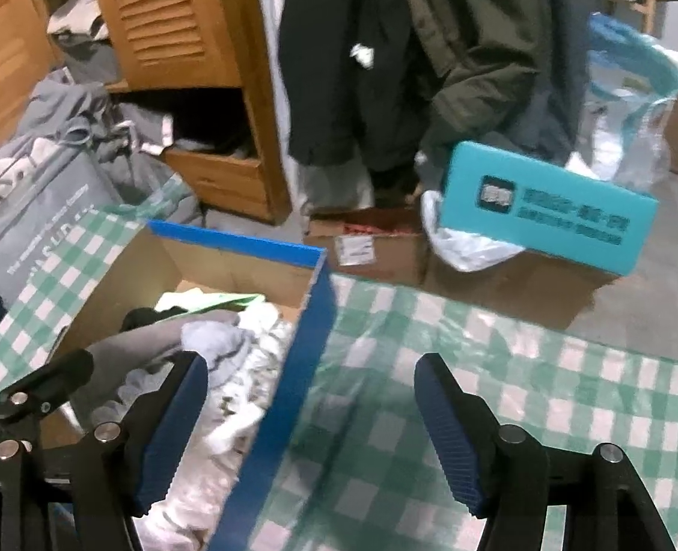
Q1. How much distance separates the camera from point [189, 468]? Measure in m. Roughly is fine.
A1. around 0.24 metres

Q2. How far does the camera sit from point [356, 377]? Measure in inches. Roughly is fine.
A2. around 14 inches

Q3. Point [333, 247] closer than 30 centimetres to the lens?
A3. no

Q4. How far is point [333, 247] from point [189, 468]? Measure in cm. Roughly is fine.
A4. around 60 centimetres

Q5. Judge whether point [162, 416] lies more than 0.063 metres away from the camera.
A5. yes

